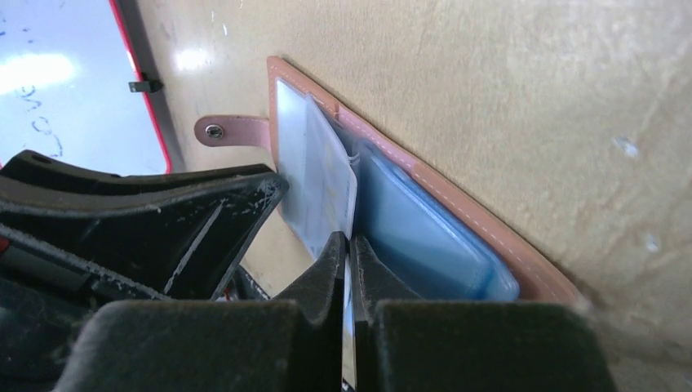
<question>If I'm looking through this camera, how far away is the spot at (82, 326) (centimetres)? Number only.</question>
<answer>14.9</answer>
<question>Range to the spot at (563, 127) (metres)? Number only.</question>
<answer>0.075</answer>
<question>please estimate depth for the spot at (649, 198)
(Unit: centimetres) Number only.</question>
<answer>6.6</answer>
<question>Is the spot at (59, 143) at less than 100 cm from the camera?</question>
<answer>yes</answer>
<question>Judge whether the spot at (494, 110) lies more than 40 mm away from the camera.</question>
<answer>yes</answer>
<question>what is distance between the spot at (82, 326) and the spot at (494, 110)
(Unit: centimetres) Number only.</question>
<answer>17.9</answer>
